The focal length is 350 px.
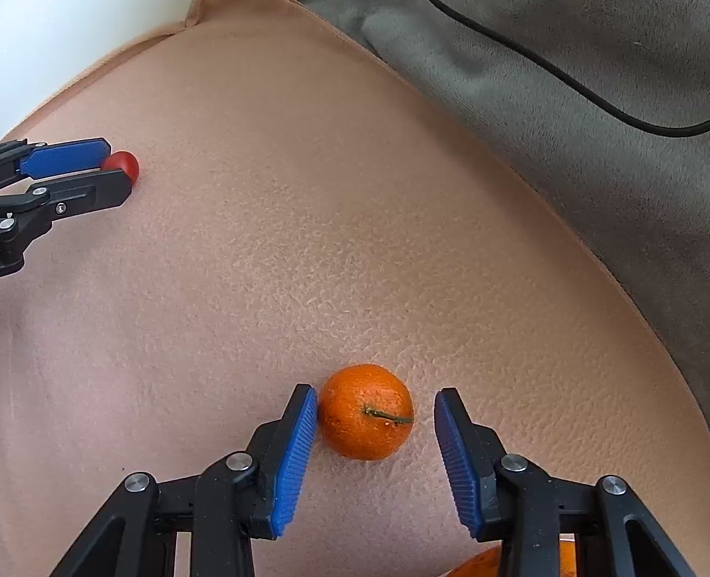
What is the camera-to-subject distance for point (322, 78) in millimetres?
206

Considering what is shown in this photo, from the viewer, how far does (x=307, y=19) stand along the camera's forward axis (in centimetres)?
21.0

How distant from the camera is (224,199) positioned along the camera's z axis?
168 millimetres

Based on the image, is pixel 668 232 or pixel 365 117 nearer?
pixel 668 232

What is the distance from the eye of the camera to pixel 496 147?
0.175 m

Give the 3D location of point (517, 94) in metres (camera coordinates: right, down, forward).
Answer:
(0.082, -0.102, 0.147)

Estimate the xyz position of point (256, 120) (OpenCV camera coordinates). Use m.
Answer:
(-0.060, -0.102, 0.189)

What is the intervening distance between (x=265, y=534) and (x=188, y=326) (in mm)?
106

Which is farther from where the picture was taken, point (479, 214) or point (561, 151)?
point (479, 214)

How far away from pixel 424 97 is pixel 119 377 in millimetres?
236

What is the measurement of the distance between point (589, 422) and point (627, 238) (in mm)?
99

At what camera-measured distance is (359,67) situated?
21.2 centimetres

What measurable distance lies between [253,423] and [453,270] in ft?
0.381

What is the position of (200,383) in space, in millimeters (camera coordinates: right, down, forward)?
(-67, 40, 136)

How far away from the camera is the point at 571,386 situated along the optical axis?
5.94 inches

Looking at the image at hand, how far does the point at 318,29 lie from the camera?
212mm

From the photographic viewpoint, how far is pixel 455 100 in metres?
0.176

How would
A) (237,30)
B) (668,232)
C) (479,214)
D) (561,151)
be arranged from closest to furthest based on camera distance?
(668,232) < (561,151) < (479,214) < (237,30)

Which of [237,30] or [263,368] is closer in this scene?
[263,368]

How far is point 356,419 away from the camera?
11.3 cm

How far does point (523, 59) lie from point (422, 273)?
0.412ft

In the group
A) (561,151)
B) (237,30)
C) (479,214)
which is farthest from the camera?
(237,30)

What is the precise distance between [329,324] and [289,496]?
0.278ft
